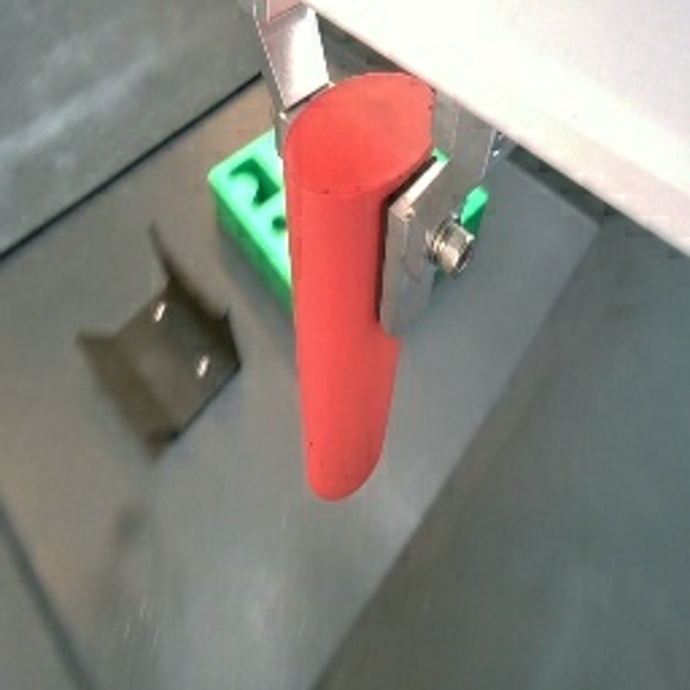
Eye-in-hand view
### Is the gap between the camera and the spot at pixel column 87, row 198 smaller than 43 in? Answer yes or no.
Yes

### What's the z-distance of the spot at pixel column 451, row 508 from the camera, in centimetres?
35.5

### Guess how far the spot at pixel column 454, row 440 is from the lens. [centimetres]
40.7

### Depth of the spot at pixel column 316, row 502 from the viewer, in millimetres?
380

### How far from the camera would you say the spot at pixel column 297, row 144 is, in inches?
4.7

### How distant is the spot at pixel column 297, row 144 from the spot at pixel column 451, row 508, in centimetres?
29.8

